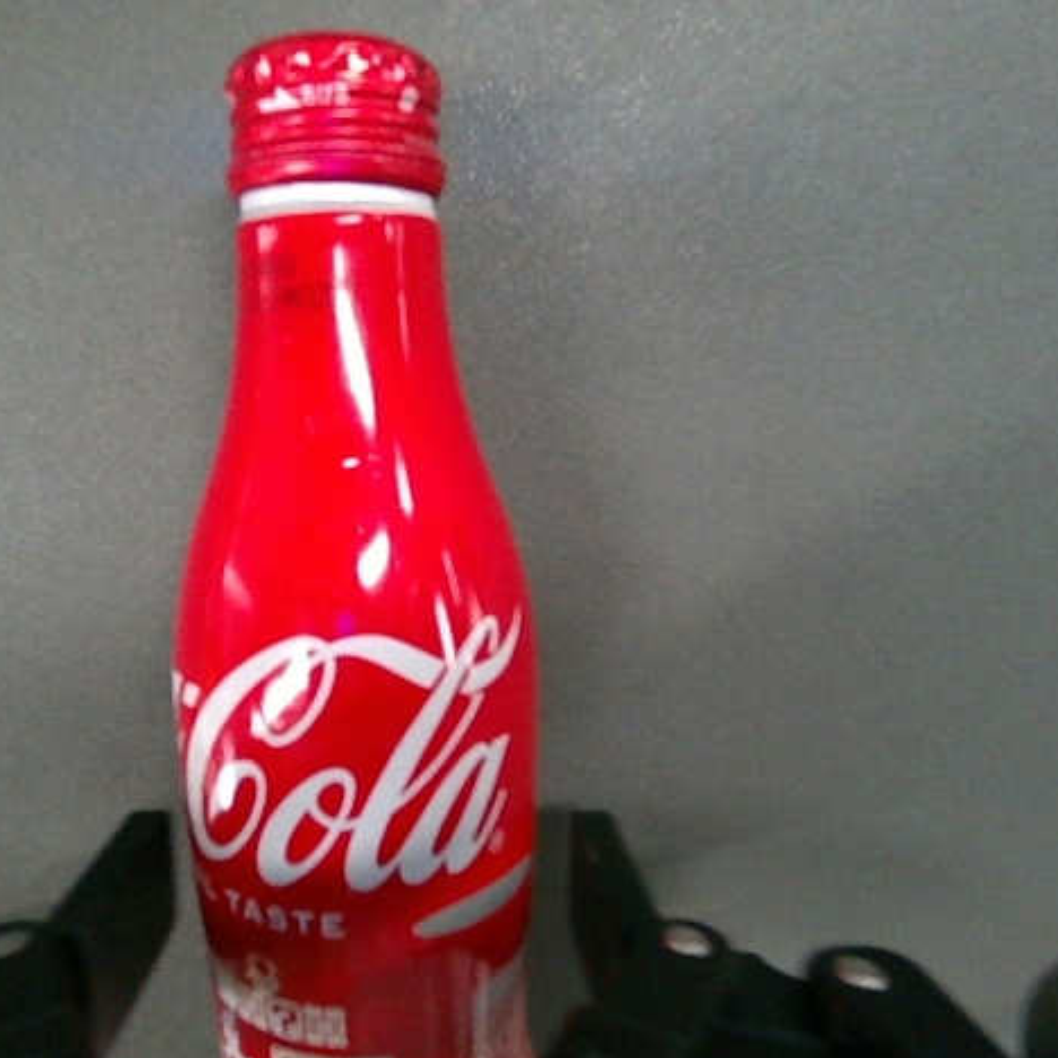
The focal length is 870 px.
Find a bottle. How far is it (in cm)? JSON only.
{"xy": [356, 638], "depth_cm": 9.7}
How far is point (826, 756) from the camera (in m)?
0.159
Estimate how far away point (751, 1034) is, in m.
0.092
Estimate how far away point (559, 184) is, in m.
0.141
